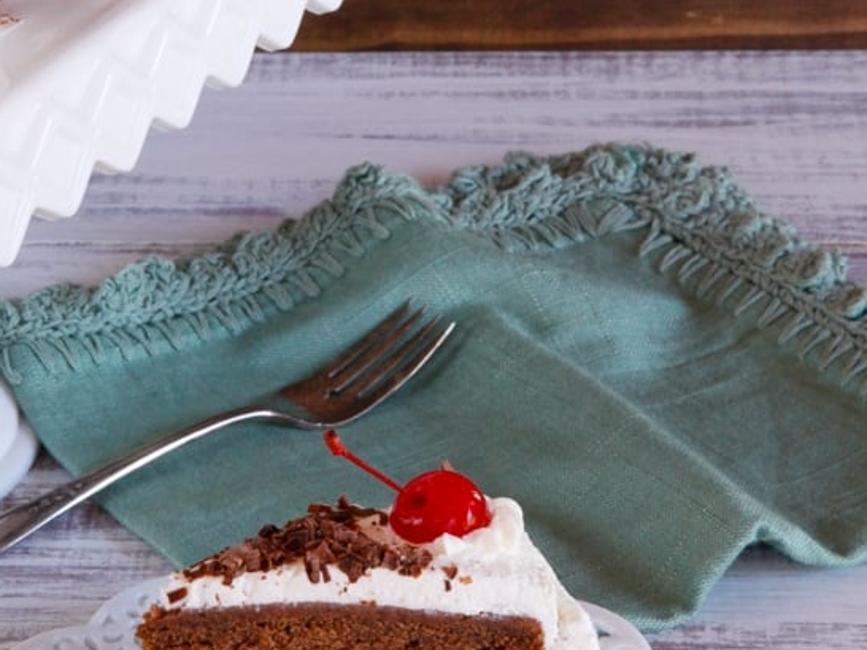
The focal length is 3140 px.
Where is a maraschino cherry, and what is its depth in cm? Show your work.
Location: (426, 499)
Opposite edges: (324, 442), (485, 526)
Apparent size = √((485 − 324)² + (526 − 442)²) = 182 px
Real size ≈ 4.2 cm
Depth = focal length × real size ÷ apparent size = 3140 × 4.2 ÷ 182 = 72.5 cm
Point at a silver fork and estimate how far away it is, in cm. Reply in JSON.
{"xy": [288, 407], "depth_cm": 91.6}
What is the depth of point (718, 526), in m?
0.843
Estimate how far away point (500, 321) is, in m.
0.944
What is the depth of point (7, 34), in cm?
83.1
